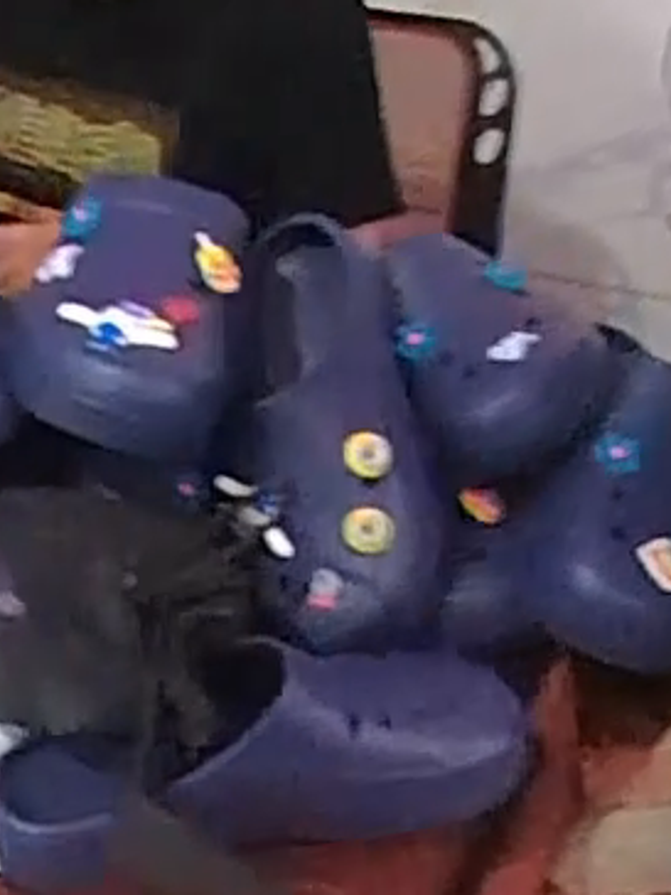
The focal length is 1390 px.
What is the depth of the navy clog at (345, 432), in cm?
77.7
